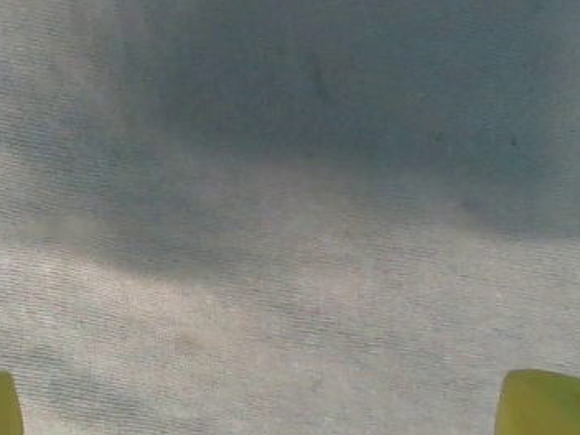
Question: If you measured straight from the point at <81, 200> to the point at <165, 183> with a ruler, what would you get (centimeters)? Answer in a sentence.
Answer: Going straight from the point at <81, 200> to the point at <165, 183> covers 1.6 centimeters.

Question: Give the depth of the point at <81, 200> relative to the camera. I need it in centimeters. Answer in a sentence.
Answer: The point at <81, 200> appears at a camera distance of 11.8 centimeters.

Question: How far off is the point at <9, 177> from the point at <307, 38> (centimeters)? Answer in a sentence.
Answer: distance from the point at <307, 38> to the point at <9, 177> is roughly 6.0 centimeters

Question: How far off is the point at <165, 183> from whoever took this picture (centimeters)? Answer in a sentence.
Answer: The depth of the point at <165, 183> is 11.8 centimeters.

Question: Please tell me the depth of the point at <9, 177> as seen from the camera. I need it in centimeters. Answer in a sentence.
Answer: The photo places the point at <9, 177> at a depth of 11.6 centimeters.

